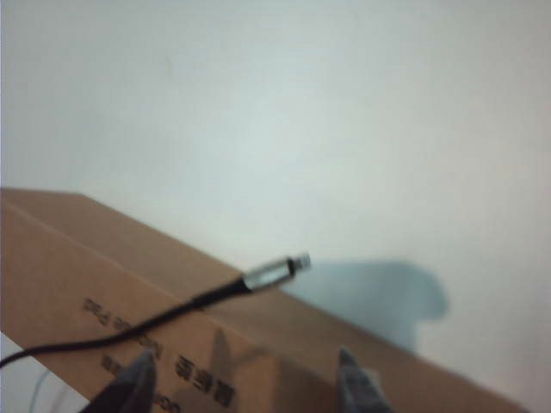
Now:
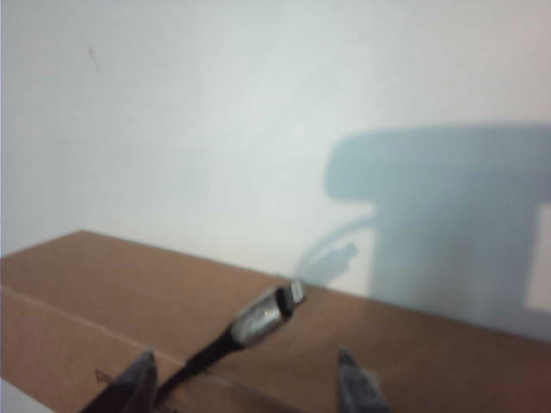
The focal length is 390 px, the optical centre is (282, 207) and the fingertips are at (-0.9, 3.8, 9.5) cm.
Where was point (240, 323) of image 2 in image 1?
[251, 275]
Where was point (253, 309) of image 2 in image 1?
[265, 267]
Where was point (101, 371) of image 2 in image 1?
[91, 300]
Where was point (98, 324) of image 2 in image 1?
[111, 259]
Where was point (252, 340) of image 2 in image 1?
[260, 287]
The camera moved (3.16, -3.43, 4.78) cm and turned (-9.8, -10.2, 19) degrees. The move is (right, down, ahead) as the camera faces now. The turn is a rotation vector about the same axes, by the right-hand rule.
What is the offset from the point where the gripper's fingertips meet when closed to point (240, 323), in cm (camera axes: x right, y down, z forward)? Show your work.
Same point in image 1: (251, 275)
Lens distortion: small
With the camera's turn undone = (251, 275) rotated by (9.8, 10.2, -19) degrees = (332, 204)
Parallax in y = 204 - 323 = -119 px
Pixels from centre = 204 - 207 = -3 px
Depth = (focal length × move down - pixels from centre × move ahead) / parallax = (390 × (-3.43) - (-3) × 4.78) / (-119) = (-1337.7 - (-14.34)) / (-119) = -1323.36 / (-119) = 11.1 cm
Right of the camera = (x - centre x) × depth / focal length = (240 - 282) × 11.1 / 390 = -1.2 cm
Down from the camera = (y - centre y) × depth / focal length = (323 - 207) × 11.1 / 390 = 3.3 cm
Offset = (right, down, depth) - fingertips = (-1.2, 3.3, 11.1) - (-0.9, 3.8, 9.5) = (-0.3, -0.5, 1.6) cm
If I closed now, would that point be between the fingertips? no
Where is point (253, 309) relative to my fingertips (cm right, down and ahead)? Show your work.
Same point in image 1: (265, 267)
Lens distortion: small
With the camera's turn undone = (265, 267) rotated by (9.8, 10.2, -19) degrees = (343, 192)
Parallax in y = 192 - 309 = -117 px
Pixels from centre = 192 - 207 = -15 px
Depth = (focal length × move down - pixels from centre × move ahead) / parallax = (390 × (-3.43) - (-15) × 4.78) / (-117) = (-1337.7 - (-71.7)) / (-117) = -1266 / (-117) = 10.8 cm
Right of the camera = (x - centre x) × depth / focal length = (253 - 282) × 10.8 / 390 = -0.8 cm
Down from the camera = (y - centre y) × depth / focal length = (309 - 207) × 10.8 / 390 = 2.8 cm
Offset = (right, down, depth) - fingertips = (-0.8, 2.8, 10.8) - (-0.9, 3.8, 9.5) = (0.1, -1.0, 1.3) cm
If I closed now, would that point be between the fingertips? no
